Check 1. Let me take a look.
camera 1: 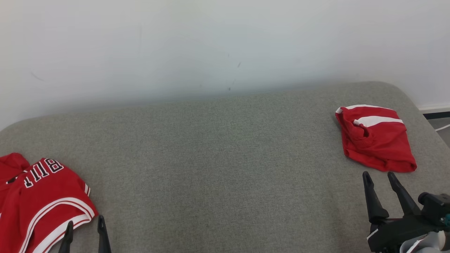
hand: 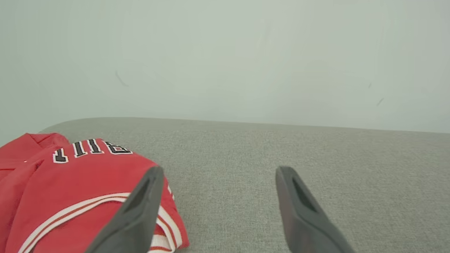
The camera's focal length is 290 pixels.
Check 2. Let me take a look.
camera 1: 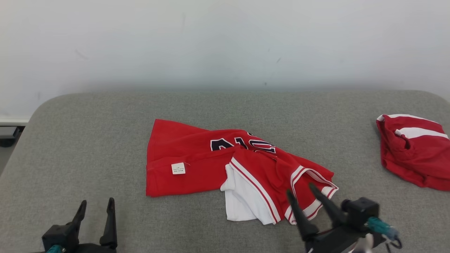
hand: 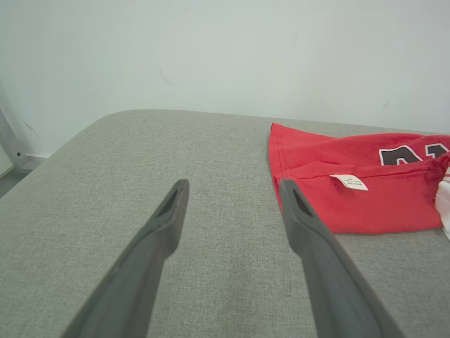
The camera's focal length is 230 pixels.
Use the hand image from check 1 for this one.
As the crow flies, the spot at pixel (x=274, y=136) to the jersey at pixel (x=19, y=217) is 30.7 centimetres.
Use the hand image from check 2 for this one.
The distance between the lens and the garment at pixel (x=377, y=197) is 22.5 centimetres.
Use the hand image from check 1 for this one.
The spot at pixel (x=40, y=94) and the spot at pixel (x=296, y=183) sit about 68.7 centimetres from each other.
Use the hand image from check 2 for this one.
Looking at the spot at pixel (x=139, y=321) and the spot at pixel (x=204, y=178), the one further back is the spot at pixel (x=204, y=178).
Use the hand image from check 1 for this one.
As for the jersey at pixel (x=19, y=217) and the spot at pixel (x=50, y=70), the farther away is the spot at pixel (x=50, y=70).
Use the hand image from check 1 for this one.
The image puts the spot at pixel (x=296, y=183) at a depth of 9.2 centimetres.
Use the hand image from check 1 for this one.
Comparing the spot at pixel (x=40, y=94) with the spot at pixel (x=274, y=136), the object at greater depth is the spot at pixel (x=40, y=94).
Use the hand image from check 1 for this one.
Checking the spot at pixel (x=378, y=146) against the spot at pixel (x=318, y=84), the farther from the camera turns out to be the spot at pixel (x=318, y=84).
